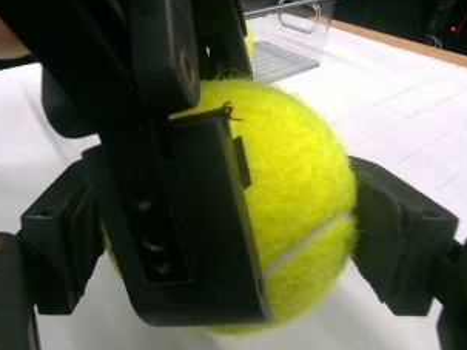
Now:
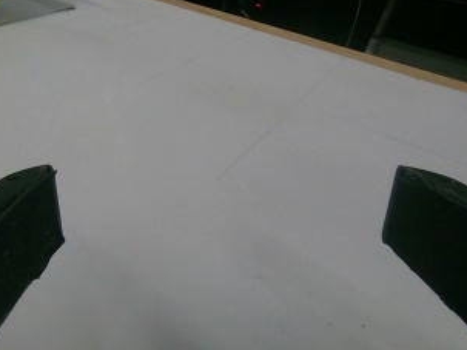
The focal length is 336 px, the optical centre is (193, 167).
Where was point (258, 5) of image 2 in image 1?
[453, 28]
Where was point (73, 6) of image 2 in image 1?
[317, 63]
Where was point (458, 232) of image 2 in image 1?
on the gripper
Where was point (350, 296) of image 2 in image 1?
out of view
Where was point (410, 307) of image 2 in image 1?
out of view
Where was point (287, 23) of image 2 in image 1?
out of view
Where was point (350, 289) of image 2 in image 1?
out of view
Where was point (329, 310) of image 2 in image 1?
out of view
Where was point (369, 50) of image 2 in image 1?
out of view
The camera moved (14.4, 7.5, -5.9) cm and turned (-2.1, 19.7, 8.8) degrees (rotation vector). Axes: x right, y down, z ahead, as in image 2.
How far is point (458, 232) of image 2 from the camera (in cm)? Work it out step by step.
Match in image 1: it moves with the camera, so can't triangulate
Estimated depth ~ 7.2 cm
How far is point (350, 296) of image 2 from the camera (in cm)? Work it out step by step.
Match in image 1: out of view, so can't triangulate
Estimated depth ~ 15.5 cm
